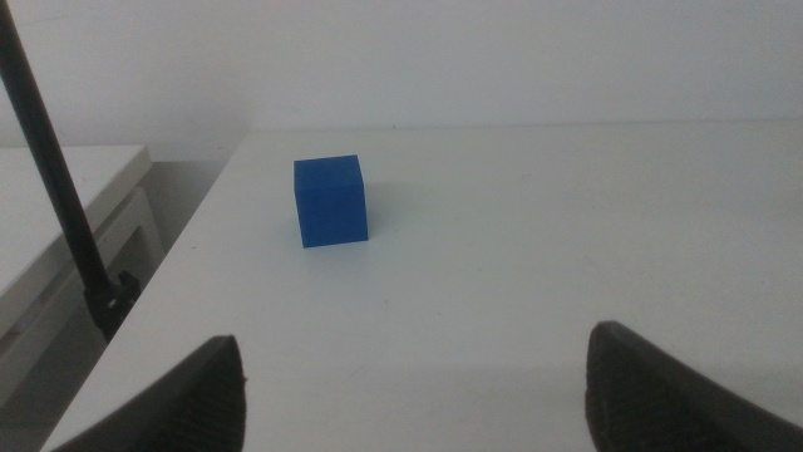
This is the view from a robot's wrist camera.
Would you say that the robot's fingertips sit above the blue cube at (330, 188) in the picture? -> No.
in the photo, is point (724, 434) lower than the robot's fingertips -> Yes.
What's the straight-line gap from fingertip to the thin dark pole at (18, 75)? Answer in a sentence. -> Distance from the claw tips to the thin dark pole at (18, 75) is estimated at 41.6 cm.
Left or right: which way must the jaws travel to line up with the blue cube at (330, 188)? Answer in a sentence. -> Horizontally, the blue cube at (330, 188) is offset from the gripper to the left.
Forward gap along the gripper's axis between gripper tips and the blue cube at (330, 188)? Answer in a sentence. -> Depth-wise, along the approach, the blue cube at (330, 188) lies in front of the fingers by 30.3 cm.
